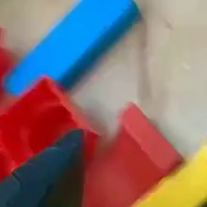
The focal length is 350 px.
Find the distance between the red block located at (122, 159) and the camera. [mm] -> 152 millimetres
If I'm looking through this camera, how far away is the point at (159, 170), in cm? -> 13.0 centimetres
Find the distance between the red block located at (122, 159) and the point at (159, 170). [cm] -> 2.5 centimetres
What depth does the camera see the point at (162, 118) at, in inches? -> 6.3 inches
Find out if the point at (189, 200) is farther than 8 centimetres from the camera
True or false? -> true
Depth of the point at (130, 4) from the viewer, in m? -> 0.166 metres
